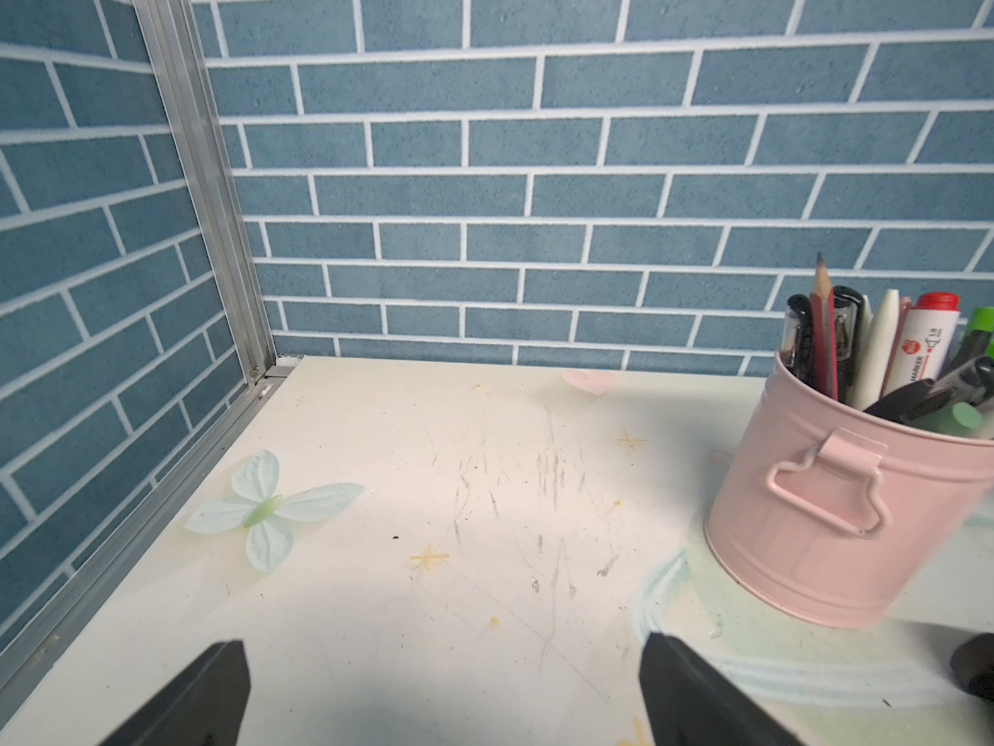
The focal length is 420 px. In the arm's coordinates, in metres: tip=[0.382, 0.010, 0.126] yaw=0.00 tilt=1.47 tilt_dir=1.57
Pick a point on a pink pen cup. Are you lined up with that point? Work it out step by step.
Pink pen cup: at (854, 499)
Where the gripper would land if lowered vertically: below the image
Gap right in the image: about 0.181 m
Gap up in the image: about 0.083 m
Image right, in the arm's axes = (cos(yaw), sin(yaw)) = (cos(0.00), sin(0.00)) = (1.000, 0.000)
Image up, in the arm's axes = (-sin(yaw), cos(yaw)) = (0.000, 1.000)
Move = gap right * image right + gap up * image up = 0.181 * (1.000, 0.000) + 0.083 * (0.000, 1.000) = (0.181, 0.083) m
Goal = tip + move = (0.382, 0.010) + (0.181, 0.083) = (0.563, 0.093) m
Distance to move = sqrt(0.181^2 + 0.083^2) = 0.199 m
Lined up (within 0.02 m)? 0.199 >= 0.02, so no
